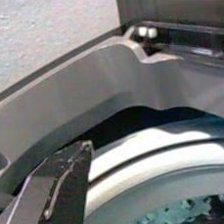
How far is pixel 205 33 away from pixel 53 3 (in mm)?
337

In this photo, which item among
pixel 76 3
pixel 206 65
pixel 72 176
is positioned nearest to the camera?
pixel 72 176

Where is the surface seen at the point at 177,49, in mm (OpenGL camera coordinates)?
(74, 70, -440)

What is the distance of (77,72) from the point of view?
19.15 inches

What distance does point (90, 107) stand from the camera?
0.515m

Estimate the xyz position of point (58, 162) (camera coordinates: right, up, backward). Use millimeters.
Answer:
(-12, -12, -95)

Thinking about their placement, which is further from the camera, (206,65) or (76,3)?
(76,3)

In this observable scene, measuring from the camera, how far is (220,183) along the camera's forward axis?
0.477 m

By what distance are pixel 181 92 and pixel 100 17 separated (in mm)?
329

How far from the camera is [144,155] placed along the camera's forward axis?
1.628 ft

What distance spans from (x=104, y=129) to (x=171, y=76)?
130 mm

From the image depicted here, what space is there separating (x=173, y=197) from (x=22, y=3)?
1.216ft

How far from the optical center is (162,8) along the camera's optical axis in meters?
0.460

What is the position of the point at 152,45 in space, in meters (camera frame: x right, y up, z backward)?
(0.048, 0.079, -0.468)

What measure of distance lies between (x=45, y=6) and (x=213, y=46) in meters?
0.342

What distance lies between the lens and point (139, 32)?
47.3 cm

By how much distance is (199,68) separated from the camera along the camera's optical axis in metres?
0.400

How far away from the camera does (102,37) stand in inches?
19.53

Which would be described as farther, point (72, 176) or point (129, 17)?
point (129, 17)

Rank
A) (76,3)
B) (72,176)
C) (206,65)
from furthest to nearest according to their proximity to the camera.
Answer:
(76,3) > (206,65) > (72,176)

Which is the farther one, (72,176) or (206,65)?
(206,65)

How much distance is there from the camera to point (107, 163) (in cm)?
50.2

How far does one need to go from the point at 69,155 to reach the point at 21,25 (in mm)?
570
